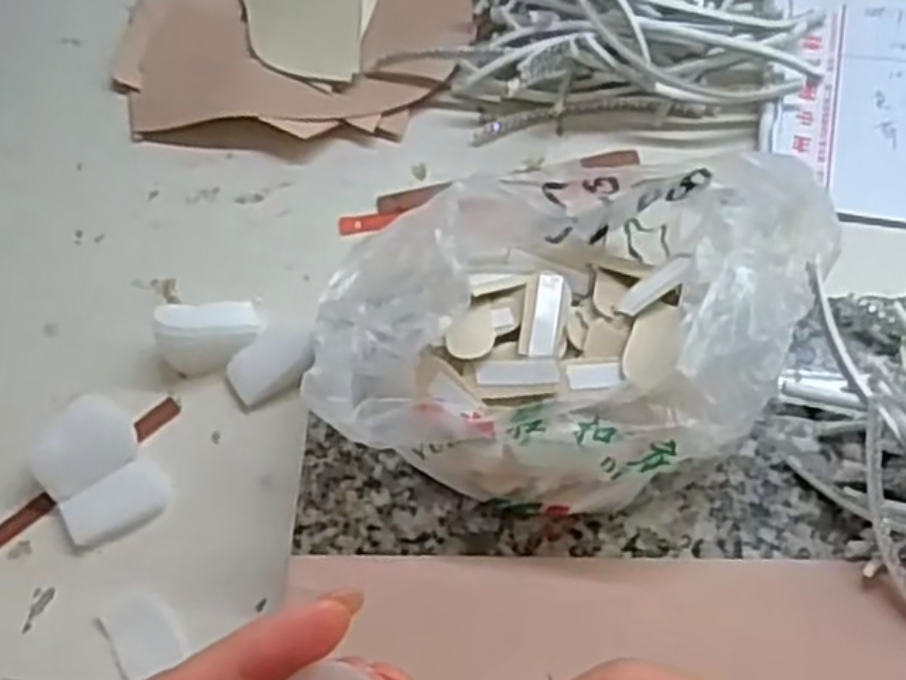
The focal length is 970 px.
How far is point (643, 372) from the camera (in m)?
0.345
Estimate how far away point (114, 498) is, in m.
0.408
